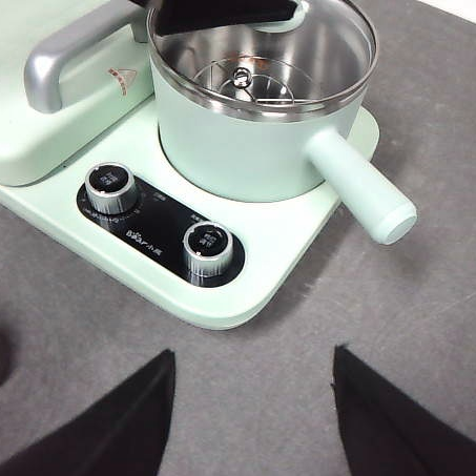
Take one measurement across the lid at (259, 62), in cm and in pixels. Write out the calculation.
Real span: about 14.5 cm
Endpoints: (159, 69), (376, 55)
Span in the image = sqrt((376 - 159)^2 + (69 - 55)^2) = 217 px
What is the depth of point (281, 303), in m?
0.377
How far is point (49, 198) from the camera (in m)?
0.342
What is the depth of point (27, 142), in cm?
32.9
